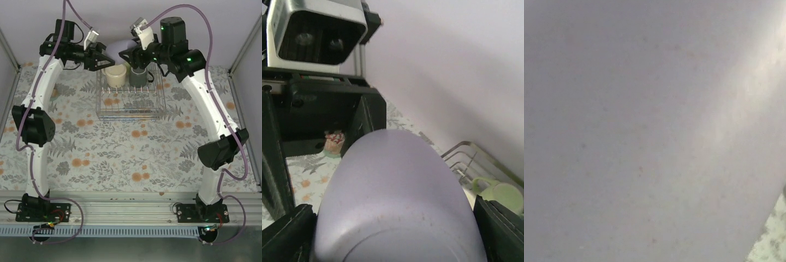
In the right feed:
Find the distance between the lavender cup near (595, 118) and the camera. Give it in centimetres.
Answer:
~7.0 cm
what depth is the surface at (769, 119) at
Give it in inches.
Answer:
~3.1 in
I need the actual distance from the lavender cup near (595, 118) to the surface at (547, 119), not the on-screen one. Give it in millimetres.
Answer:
~8 mm
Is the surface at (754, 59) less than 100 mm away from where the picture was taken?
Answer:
yes
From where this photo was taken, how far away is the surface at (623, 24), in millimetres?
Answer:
~72 mm
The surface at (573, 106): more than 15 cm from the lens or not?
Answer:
no
